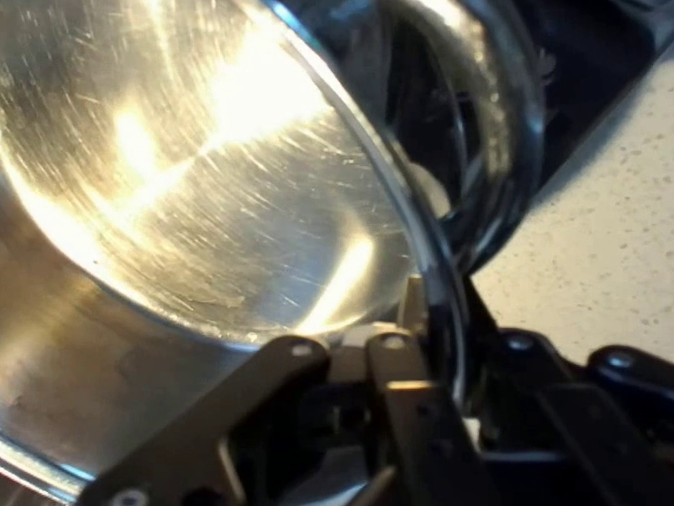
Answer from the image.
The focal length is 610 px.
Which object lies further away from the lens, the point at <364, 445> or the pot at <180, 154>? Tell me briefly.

My answer is the pot at <180, 154>.

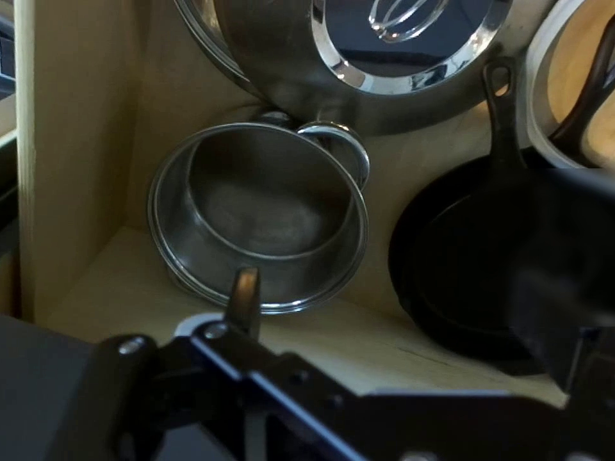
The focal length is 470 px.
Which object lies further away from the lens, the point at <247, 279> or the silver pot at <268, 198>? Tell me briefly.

My answer is the silver pot at <268, 198>.

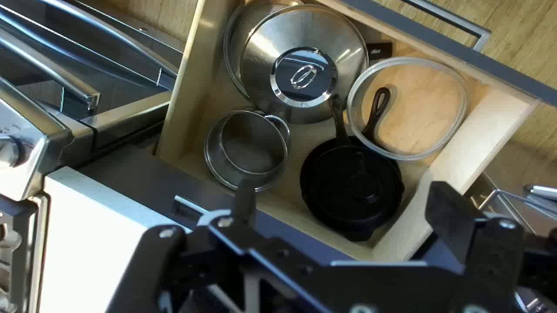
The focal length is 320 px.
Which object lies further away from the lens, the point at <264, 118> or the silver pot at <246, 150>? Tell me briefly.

My answer is the silver pot at <246, 150>.

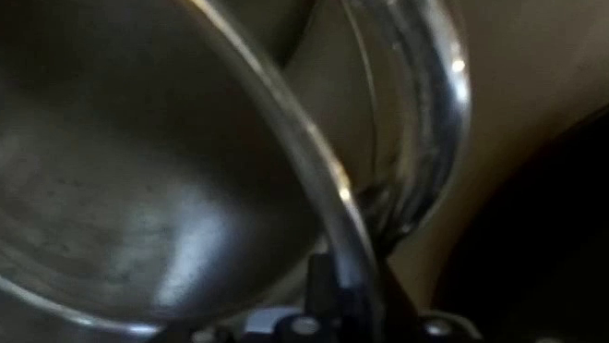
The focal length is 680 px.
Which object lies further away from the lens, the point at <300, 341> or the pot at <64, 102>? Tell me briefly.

My answer is the pot at <64, 102>.

